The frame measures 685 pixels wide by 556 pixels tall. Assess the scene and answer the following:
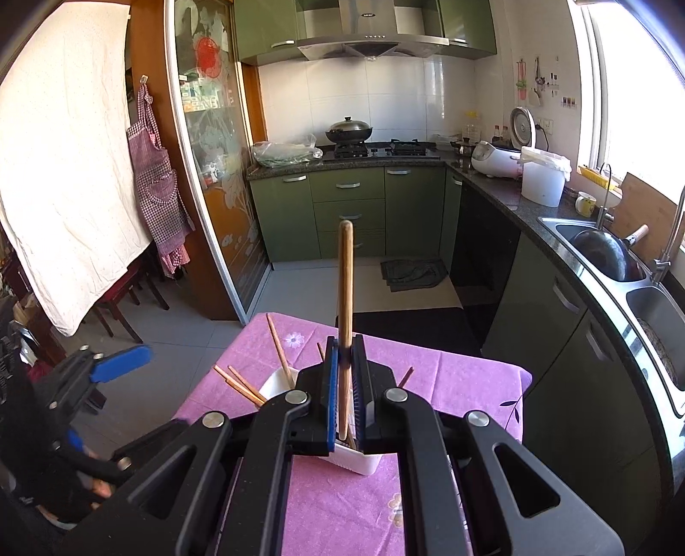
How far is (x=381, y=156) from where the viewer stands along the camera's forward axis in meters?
1.539

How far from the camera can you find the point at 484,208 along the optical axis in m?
1.037

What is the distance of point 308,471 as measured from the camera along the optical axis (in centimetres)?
31.9

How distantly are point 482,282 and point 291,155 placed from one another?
1388 millimetres

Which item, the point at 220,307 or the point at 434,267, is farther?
the point at 434,267

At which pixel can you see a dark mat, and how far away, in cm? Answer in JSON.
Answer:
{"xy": [413, 274], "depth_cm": 184.4}

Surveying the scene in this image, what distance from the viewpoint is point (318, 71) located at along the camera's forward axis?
1547 mm

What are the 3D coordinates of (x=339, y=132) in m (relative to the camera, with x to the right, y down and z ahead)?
(-0.003, -0.987, 1.539)

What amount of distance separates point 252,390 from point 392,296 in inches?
60.09

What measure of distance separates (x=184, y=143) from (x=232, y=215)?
60.1 centimetres

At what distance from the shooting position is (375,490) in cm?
28.7

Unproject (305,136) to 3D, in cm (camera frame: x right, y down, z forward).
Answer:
(-27.9, -117.5, 188.0)

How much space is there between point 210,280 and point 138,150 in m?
0.856

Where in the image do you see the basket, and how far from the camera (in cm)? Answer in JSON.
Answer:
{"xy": [360, 462], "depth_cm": 23.9}

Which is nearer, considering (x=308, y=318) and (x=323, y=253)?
(x=308, y=318)

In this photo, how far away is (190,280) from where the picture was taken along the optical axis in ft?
4.744

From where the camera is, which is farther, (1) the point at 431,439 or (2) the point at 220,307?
(2) the point at 220,307

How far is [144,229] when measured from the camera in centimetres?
106.3

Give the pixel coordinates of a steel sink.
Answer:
(640, 286)

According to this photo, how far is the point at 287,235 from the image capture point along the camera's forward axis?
1.851m
